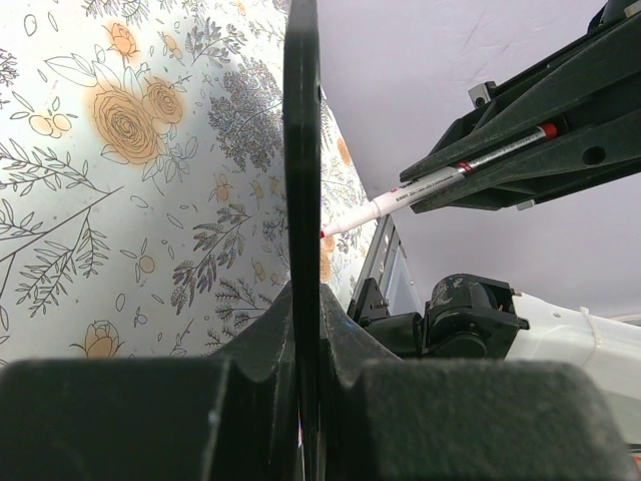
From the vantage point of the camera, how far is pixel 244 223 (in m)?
0.287

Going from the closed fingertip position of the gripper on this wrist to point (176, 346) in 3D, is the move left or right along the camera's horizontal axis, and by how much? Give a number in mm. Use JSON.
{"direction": "left", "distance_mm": 69}

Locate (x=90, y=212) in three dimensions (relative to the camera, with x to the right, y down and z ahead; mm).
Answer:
(-102, -14, 179)

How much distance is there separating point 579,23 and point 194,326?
0.551 metres

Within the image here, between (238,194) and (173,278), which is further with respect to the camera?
(238,194)

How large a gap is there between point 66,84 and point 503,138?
8.14 inches

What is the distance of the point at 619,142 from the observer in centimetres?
17.1

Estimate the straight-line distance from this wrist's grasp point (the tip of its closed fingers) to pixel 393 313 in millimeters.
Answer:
420

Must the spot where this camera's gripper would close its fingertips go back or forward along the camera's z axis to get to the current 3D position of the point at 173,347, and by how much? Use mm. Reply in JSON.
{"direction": "forward", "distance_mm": 52}

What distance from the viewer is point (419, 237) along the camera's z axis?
0.674 m

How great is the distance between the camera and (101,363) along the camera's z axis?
0.034 metres

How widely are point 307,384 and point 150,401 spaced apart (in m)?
0.061

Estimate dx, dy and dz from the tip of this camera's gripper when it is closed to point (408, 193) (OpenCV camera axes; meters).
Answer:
(0.047, -0.042, 0.038)

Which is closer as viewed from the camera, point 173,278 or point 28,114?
point 28,114

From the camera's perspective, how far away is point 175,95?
0.832 feet

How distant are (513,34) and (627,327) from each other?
0.369m

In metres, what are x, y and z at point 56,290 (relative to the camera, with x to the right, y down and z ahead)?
(-0.103, 0.018, 0.156)

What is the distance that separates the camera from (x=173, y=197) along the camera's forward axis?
229 mm

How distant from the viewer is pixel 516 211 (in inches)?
23.86

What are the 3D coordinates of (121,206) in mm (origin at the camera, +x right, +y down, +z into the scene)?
(-95, -19, 195)

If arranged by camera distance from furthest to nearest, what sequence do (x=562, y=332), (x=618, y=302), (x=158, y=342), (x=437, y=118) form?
(x=618, y=302), (x=437, y=118), (x=562, y=332), (x=158, y=342)

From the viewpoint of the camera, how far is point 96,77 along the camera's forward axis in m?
0.201

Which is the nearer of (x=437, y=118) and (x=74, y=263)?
(x=74, y=263)

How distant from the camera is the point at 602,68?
0.555 feet

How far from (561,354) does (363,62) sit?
0.433m

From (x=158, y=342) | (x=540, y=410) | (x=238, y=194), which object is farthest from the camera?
(x=238, y=194)

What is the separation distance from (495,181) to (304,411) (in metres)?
0.141
